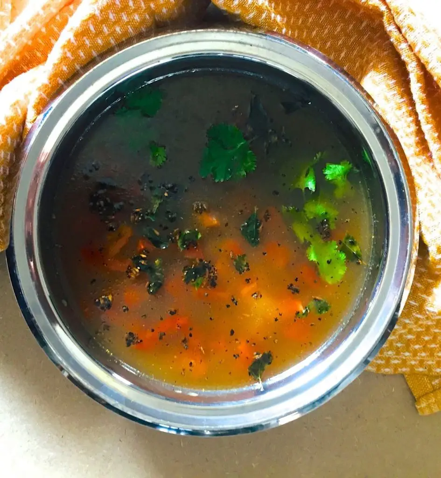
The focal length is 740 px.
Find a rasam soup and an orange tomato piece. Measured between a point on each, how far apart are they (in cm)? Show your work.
Rasam soup: at (211, 229), depth ≈ 31.2 cm
Orange tomato piece: at (119, 240), depth ≈ 31.0 cm
Offset in the image plane ≈ 3.9 cm
Depth offset = 31.2 - 31.0 = 0.2 cm
Straight-line distance = √(offset in the image plane² + depth offset²) = √(3.9² + 0.2²) = 3.9 cm
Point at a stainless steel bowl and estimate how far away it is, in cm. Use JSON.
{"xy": [294, 379], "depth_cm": 32.2}
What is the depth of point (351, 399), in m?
0.350
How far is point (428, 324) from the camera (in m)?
0.336
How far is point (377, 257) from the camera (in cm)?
31.8
